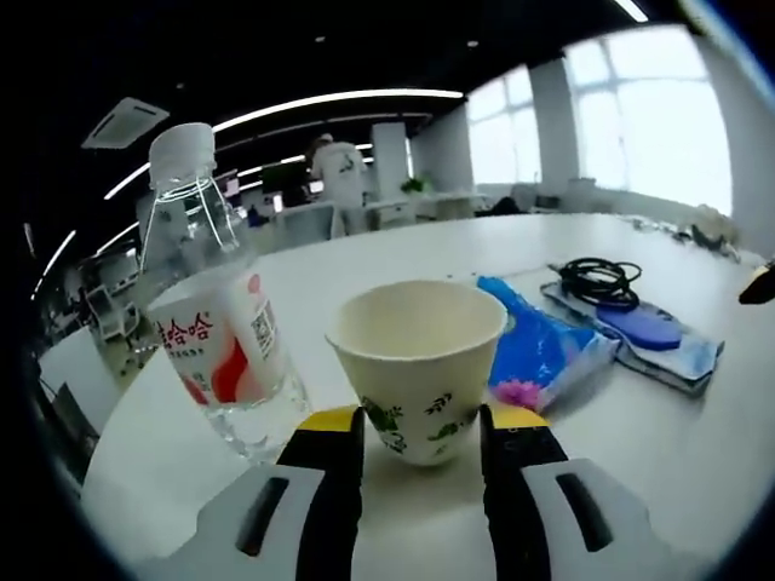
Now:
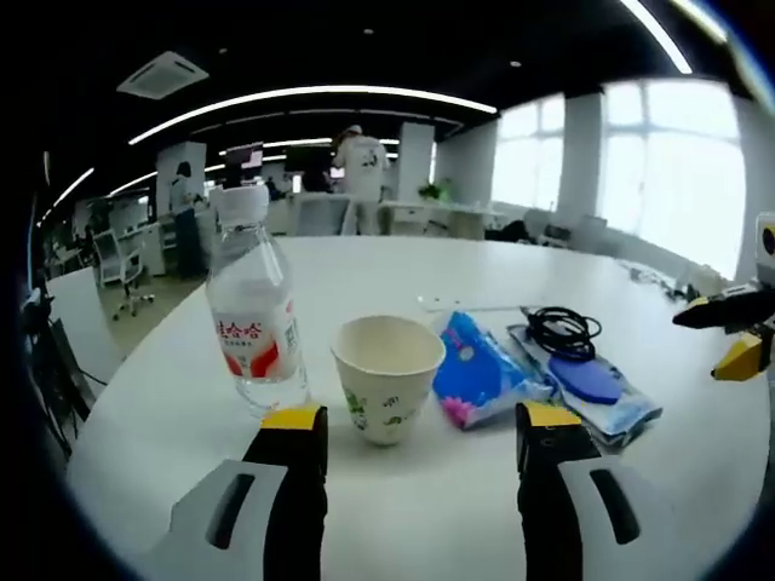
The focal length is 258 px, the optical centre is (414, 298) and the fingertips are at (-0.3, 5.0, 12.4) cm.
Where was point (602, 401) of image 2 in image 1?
[668, 346]
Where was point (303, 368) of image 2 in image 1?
[298, 381]
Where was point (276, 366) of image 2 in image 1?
[250, 379]
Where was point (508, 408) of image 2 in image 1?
[580, 378]
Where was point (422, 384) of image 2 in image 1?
[481, 363]
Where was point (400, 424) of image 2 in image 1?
[455, 434]
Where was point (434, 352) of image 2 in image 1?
[491, 313]
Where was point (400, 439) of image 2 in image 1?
[454, 455]
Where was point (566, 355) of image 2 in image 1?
[611, 305]
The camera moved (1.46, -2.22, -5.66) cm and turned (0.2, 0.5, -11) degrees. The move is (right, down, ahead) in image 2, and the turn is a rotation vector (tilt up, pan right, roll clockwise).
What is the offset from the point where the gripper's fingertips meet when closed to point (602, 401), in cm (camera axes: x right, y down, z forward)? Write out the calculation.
In image 1: (668, 346)
Lens distortion: too large to triangulate
Depth ~ 19.8 cm
Right of the camera ~ 19.5 cm
Down from the camera ~ 10.7 cm
From the fingertips = (right, down, depth) - fingertips = (19.5, 10.7, 19.8) - (-0.3, 5.0, 12.4) = (19.8, 5.7, 7.4) cm
Between the fingers? no
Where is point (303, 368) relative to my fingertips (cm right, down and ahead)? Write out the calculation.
In image 1: (298, 381)
Lens distortion: large, but it has little effect on this depth
With the camera's turn undone = (298, 381) rotated by (-0.2, -0.5, 11) degrees = (281, 358)
Disparity in x = 281 - 303 = -22 px
Pixels from centre = 281 - 414 = -133 px
Depth = (focal length * move right - pixels from centre * move ahead) / disparity = (258 * 1.46 - (-133) * (-5.66)) / (-22) = (376.68 - 752.78) / (-22) = -376.1 / (-22) = 17.1 cm
Right of the camera ~ -8.2 cm
Down from the camera ~ 5.2 cm
From the fingertips = (right, down, depth) - fingertips = (-8.2, 5.2, 17.1) - (-0.3, 5.0, 12.4) = (-7.9, 0.2, 4.7) cm
Between the fingers? no
